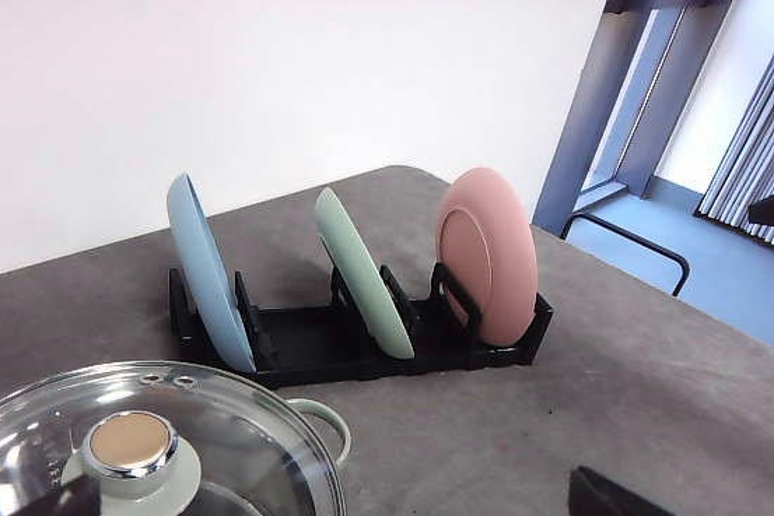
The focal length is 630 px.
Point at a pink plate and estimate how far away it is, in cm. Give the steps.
Location: (486, 245)
Opposite edges: (454, 183), (529, 324)
Size in the image = √((529 - 454)² + (324 - 183)²) = 160 px
True size ≈ 17.4 cm
Depth = focal length × true size / size in the image = 630 × 17.4 / 160 = 68.5 cm
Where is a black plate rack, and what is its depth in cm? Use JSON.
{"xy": [321, 343], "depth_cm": 72.5}
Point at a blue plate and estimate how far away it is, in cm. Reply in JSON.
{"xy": [196, 248], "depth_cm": 54.0}
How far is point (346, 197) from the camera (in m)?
1.06
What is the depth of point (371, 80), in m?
1.05
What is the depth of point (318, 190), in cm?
107.3
